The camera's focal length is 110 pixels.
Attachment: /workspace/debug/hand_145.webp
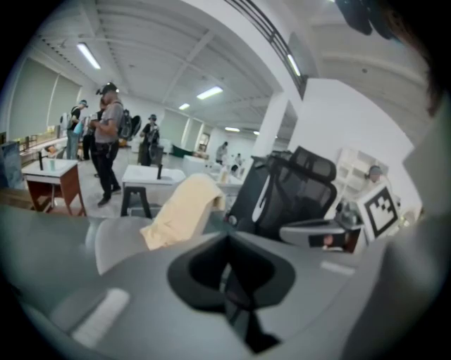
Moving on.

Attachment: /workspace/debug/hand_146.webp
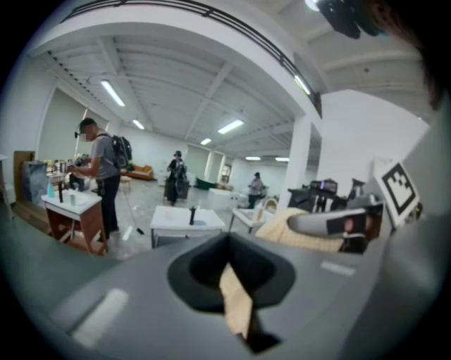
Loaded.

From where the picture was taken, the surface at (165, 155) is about 4.72 metres away.
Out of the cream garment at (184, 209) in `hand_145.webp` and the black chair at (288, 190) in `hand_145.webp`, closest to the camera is the cream garment.
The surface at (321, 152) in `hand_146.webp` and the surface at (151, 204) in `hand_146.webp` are 4.36 metres apart.
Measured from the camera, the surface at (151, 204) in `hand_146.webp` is 2.47 metres away.
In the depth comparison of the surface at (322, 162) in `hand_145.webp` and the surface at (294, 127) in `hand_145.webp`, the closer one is the surface at (322, 162) in `hand_145.webp`.
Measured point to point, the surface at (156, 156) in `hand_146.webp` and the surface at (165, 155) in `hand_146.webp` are 0.45 metres apart.
